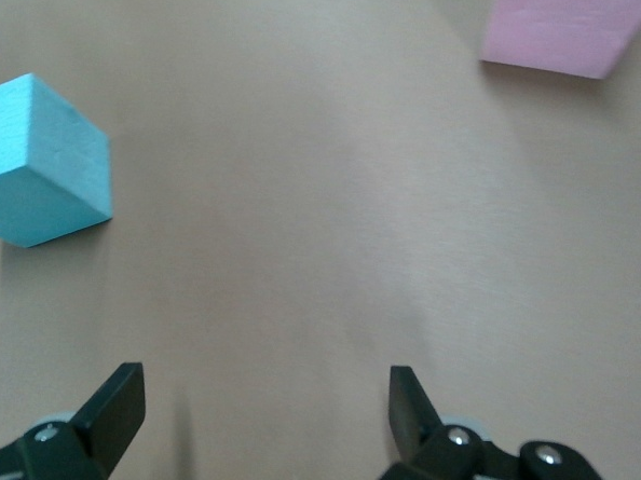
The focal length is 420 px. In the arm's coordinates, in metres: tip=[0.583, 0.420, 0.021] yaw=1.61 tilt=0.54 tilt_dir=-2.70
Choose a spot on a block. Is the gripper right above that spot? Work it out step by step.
Block: at (30, 177)
Going straight down, the gripper lands at: (288, 376)
Offset right in the picture: about -0.114 m
Offset up in the picture: about 0.091 m
Picture right, in the arm's axes = (cos(yaw), sin(yaw)) = (cos(1.61), sin(1.61)) = (-0.039, 0.999)
Picture up, in the arm's axes = (-sin(yaw), cos(yaw)) = (-0.999, -0.039)
Move = offset right * picture right + offset up * picture up = -0.114 * (-0.039, 0.999) + 0.091 * (-0.999, -0.039) = (-0.086, -0.117) m
New position = tip + move = (0.583, 0.420) + (-0.086, -0.117) = (0.497, 0.303) m
Distance to move = sqrt((-0.086)^2 + (-0.117)^2) = 0.145 m
Lined up (within 0.02 m)? 0.145 >= 0.02, so no
